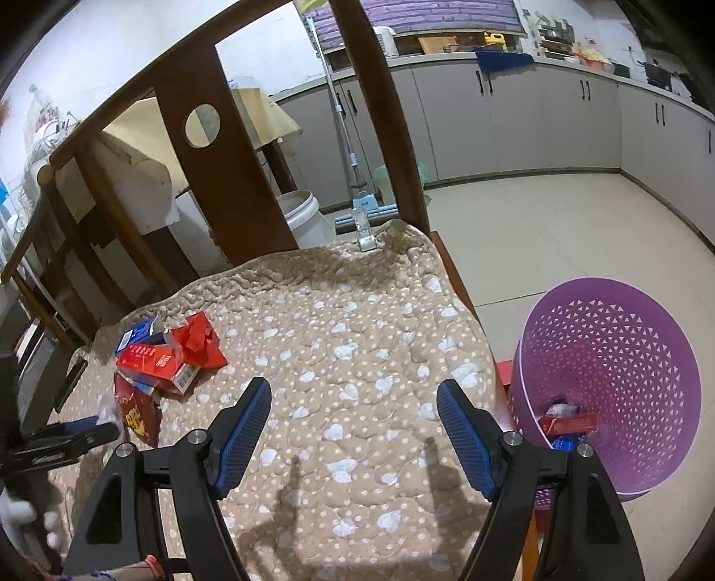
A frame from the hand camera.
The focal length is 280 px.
**Does the tiled floor at (558, 233) fall at a range of less than 0.5 m from the camera?**
no

**What's the depth of point (370, 355) in this frame, in m?**
about 0.210 m

**Quick sanity check: point (220, 163) more than 0.37 m out from the camera?**
no

**I'm trying to figure out if the white bucket at (304, 219) or the cushion at (357, 357) is closer to the camera. Which?**
the cushion

**Where along the depth axis is point (525, 254), counting from the camera, in m?**
about 0.845 m

**Which is nearer to the camera, would you say: point (513, 158) or point (286, 385)?**
point (286, 385)

